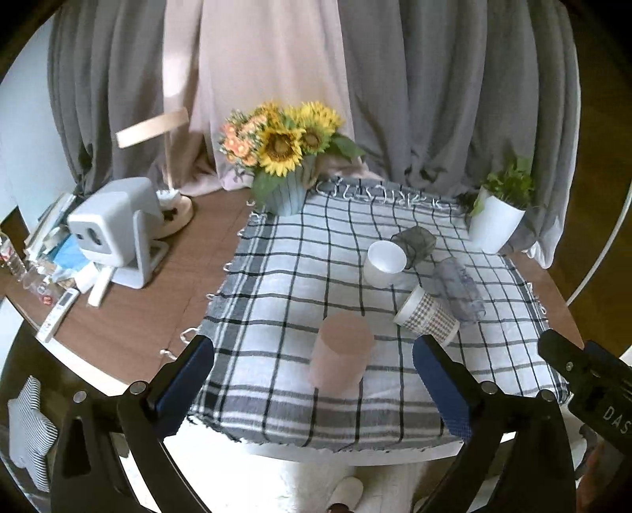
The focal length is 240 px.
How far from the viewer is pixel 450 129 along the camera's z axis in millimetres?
459

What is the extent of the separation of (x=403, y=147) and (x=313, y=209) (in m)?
0.291

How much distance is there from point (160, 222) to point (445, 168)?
0.694 m

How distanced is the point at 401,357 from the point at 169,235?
0.558 m

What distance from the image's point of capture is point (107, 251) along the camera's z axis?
11.82 inches

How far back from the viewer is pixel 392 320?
0.371 m

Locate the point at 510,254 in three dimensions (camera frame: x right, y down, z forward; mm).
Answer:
(572, -39, 532)

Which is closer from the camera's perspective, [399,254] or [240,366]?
[240,366]

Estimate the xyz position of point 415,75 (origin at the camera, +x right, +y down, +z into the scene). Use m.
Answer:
(0.238, -0.450, 0.394)

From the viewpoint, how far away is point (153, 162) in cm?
64.3

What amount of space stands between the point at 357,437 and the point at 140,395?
27.0 centimetres

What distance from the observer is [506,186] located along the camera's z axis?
1.351 ft

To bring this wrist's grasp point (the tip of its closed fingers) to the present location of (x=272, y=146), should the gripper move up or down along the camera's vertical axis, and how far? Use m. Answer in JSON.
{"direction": "up", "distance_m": 0.254}

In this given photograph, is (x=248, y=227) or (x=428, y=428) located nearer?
(x=428, y=428)

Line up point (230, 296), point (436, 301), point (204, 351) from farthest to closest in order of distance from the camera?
point (230, 296), point (436, 301), point (204, 351)

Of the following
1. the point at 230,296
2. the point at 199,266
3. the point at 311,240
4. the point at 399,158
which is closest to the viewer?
the point at 230,296

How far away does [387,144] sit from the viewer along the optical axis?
0.561 m

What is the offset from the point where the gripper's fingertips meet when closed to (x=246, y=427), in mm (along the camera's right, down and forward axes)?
(-83, 163, 116)

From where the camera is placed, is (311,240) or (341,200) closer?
(311,240)

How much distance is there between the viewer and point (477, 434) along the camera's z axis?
4.6 centimetres

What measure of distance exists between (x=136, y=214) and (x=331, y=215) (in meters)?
0.434

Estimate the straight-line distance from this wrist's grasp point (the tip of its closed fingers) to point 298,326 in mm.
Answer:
233

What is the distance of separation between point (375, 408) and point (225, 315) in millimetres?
261

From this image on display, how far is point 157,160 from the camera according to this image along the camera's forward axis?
2.104 ft

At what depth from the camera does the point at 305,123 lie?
1.311ft

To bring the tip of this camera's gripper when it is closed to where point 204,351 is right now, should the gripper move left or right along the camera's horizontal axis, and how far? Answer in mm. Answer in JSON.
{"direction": "left", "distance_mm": 47}

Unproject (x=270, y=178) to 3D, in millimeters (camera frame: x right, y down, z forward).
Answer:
(-81, -169, 430)
